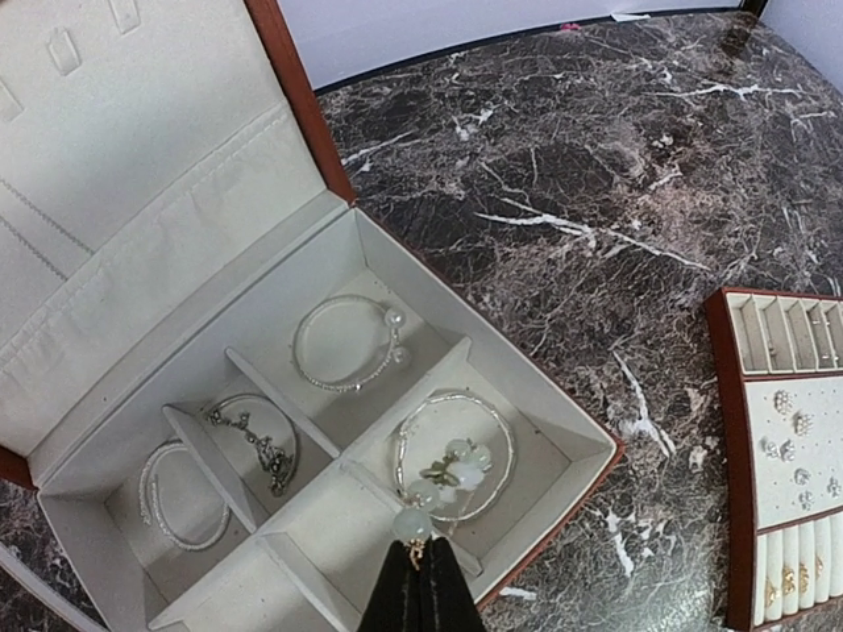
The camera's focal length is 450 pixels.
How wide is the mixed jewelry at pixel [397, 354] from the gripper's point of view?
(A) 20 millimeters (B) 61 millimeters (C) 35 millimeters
(B)
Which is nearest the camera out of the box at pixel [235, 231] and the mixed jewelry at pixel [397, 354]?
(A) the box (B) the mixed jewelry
(A)
